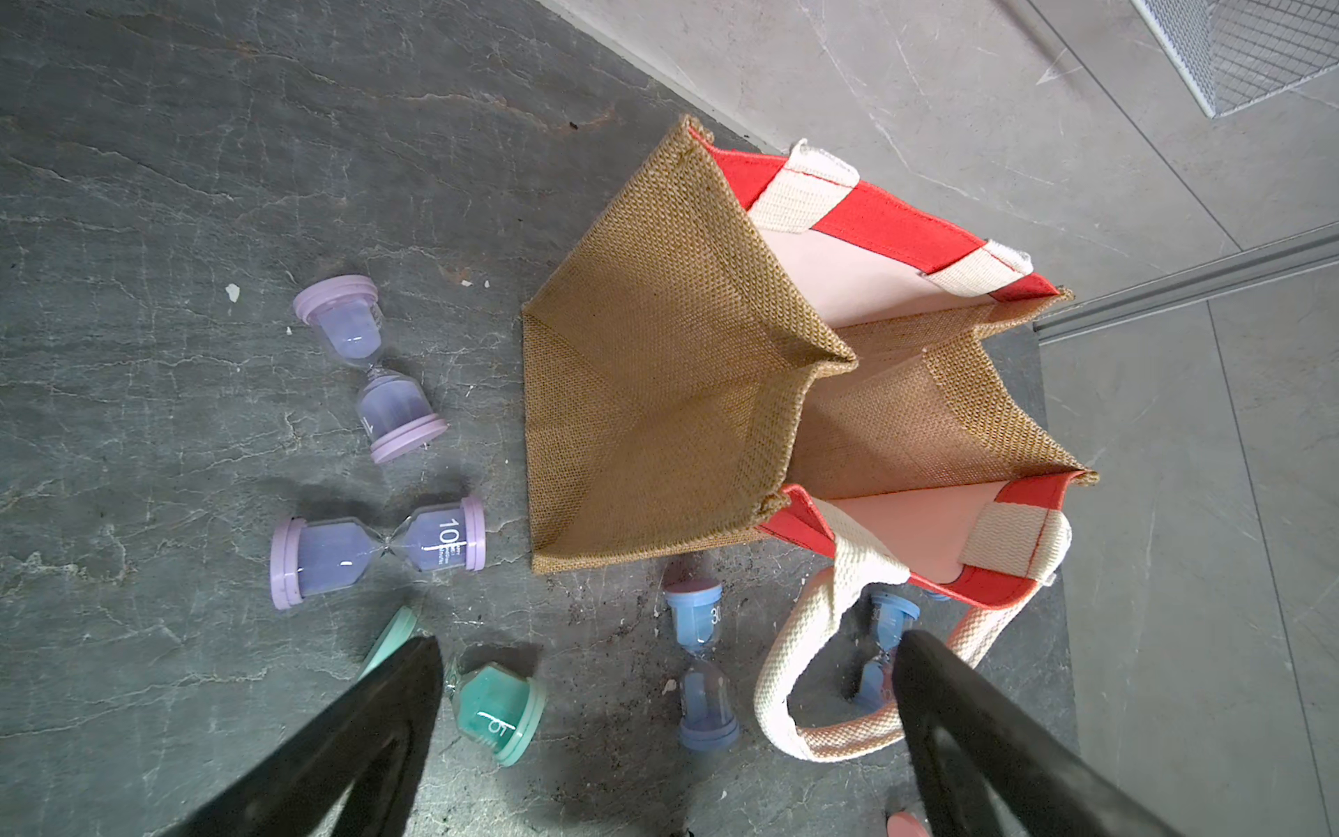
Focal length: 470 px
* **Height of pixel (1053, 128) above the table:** 17.4 centimetres
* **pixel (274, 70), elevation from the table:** 0.0 centimetres
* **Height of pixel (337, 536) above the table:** 2.7 centimetres
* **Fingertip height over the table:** 25.6 centimetres
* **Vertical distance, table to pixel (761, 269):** 23.1 centimetres
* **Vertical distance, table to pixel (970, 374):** 21.8 centimetres
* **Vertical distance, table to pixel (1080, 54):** 22.1 centimetres
